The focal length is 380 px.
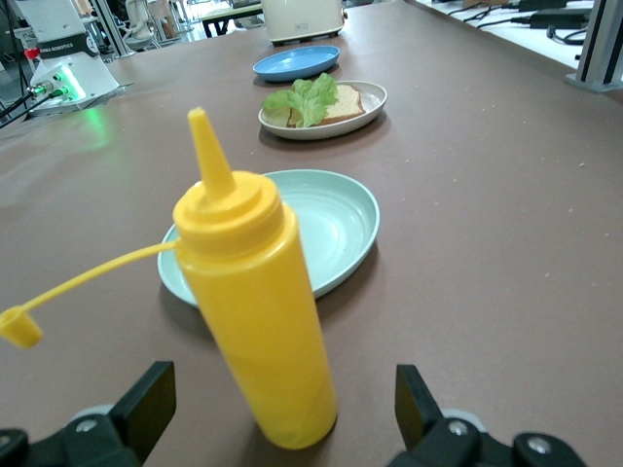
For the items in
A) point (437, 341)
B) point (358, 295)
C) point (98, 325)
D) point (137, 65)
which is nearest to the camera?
point (437, 341)

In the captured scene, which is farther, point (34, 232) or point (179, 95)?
point (179, 95)

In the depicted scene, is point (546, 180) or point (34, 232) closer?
point (546, 180)

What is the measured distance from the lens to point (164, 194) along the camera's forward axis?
479 millimetres

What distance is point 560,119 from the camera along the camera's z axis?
460mm

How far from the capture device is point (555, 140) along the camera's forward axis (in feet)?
1.383

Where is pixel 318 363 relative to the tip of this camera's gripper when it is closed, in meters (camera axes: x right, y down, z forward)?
(0.013, 0.000, 0.011)

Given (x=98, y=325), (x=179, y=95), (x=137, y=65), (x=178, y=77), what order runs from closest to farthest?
(x=98, y=325) → (x=179, y=95) → (x=178, y=77) → (x=137, y=65)

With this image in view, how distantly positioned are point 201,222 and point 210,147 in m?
0.024

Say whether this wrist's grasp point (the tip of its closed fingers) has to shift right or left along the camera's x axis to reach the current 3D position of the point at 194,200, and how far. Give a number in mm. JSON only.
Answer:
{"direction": "left", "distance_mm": 30}

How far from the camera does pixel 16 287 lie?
0.372 meters

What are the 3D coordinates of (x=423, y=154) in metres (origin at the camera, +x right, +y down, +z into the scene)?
(0.131, -0.096, 0.447)

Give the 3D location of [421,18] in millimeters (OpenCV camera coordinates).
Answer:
(320, -647, 1117)

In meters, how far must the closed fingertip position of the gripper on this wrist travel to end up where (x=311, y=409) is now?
0.033

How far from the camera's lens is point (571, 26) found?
30.85 inches

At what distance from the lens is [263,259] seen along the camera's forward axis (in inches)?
4.86

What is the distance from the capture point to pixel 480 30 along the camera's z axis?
87.6cm

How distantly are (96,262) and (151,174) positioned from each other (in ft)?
0.622

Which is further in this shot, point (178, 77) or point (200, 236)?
point (178, 77)

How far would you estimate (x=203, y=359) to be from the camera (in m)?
0.263

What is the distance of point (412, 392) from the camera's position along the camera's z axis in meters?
0.124

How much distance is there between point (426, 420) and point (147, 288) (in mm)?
288

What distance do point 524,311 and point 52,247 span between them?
46.8cm

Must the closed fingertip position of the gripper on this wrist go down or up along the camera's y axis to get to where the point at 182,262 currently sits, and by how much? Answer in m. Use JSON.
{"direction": "up", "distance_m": 0.051}

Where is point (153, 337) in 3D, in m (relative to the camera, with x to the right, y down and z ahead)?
(-0.123, 0.078, 0.288)

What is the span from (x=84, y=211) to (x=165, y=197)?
0.110 m

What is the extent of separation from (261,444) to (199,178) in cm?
36.8
